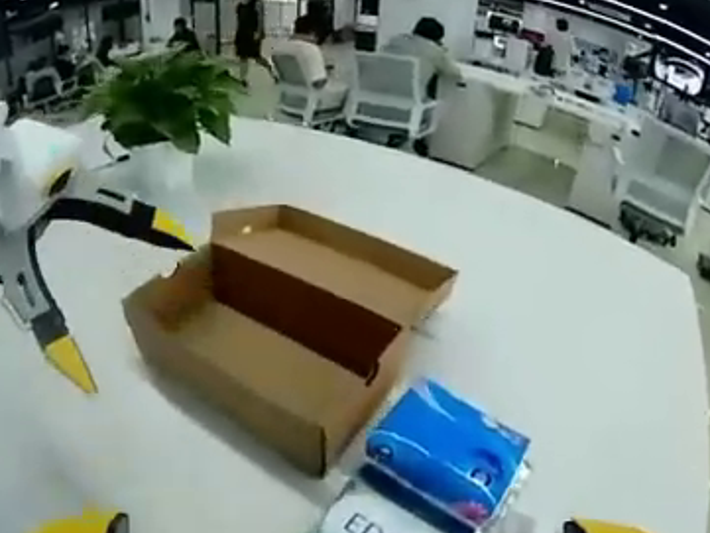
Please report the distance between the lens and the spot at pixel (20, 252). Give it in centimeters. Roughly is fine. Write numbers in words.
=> Twenty-one centimetres
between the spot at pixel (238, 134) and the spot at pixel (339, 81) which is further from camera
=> The spot at pixel (339, 81)
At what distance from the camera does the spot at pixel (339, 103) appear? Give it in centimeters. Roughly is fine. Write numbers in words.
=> Two hundred seventy-seven centimetres
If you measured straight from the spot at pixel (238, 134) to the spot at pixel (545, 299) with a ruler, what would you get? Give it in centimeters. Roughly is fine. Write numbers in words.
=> One hundred centimetres
